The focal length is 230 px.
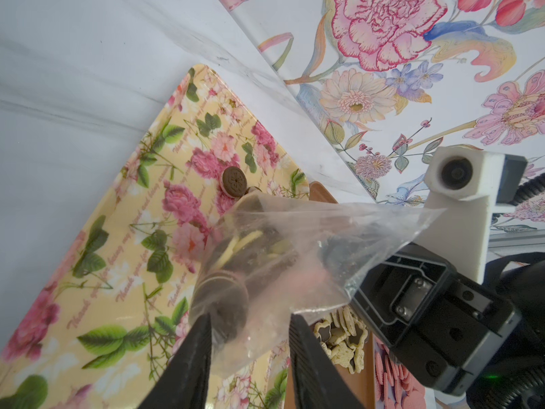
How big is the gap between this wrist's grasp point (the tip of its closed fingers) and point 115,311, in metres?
0.103

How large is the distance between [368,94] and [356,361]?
40.8 cm

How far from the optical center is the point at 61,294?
12.1cm

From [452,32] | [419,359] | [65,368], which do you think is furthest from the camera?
[452,32]

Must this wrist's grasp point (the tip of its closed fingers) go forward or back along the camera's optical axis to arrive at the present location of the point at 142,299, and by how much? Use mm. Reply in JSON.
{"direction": "forward", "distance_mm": 57}

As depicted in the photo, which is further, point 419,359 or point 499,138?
point 499,138

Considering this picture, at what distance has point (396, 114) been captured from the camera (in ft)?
1.504

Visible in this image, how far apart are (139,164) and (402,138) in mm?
511

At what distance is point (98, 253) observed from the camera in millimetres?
139

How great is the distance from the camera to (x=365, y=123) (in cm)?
48.4

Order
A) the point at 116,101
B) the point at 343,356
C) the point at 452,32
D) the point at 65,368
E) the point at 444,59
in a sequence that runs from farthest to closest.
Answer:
the point at 444,59 → the point at 452,32 → the point at 343,356 → the point at 116,101 → the point at 65,368

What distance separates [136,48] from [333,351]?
0.362m

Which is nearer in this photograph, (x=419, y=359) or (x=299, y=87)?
(x=419, y=359)

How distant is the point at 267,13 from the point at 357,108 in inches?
8.95

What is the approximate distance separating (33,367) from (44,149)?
0.113 metres

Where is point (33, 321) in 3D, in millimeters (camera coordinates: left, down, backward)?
(119, 55, -105)

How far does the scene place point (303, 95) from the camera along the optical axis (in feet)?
1.470

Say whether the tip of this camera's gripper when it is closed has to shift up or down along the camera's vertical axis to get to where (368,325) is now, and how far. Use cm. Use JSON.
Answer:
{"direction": "down", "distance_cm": 2.8}

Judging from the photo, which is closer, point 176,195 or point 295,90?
point 176,195

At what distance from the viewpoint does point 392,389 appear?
44.2 cm

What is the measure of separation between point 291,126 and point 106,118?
0.267 meters

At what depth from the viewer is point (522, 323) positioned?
17.9 cm

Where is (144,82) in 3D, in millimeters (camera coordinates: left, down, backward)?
(112, -100, -189)

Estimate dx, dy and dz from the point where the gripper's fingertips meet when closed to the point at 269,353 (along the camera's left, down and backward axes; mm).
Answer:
(-5, 93, -140)

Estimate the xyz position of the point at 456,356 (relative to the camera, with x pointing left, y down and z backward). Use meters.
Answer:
(-0.105, 0.082, -0.144)

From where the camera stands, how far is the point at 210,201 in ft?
0.699

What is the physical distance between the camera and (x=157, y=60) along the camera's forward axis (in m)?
0.203
